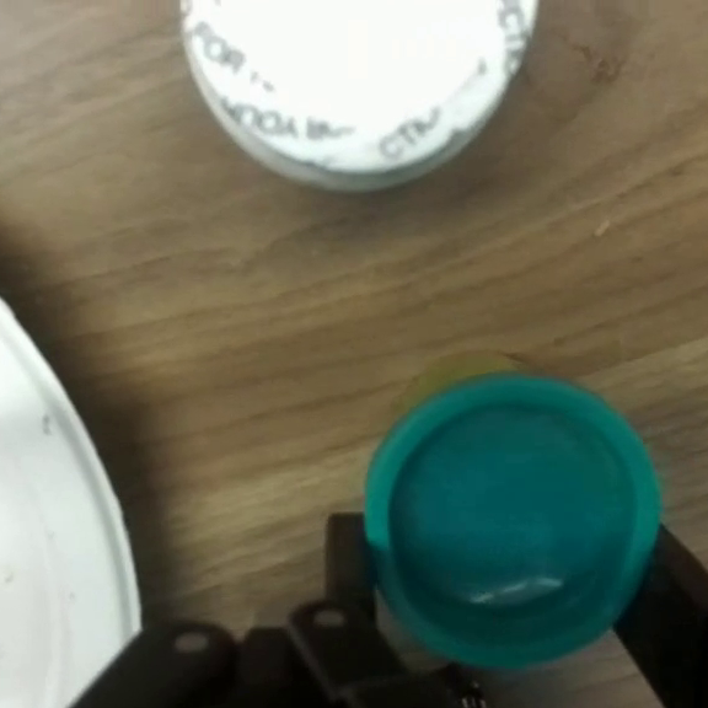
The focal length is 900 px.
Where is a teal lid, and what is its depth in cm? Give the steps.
Location: (513, 523)
Endpoints: (473, 665), (543, 377)
Size in the image = sqrt((543 - 473)^2 + (665 - 377)^2) = 296 px
Physical size: about 5.2 cm
Depth = focal length * physical size / size in the image = 900 * 5.2 / 296 = 15.8 cm
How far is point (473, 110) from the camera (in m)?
0.102
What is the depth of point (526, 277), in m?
0.192
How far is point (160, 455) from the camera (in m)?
0.204
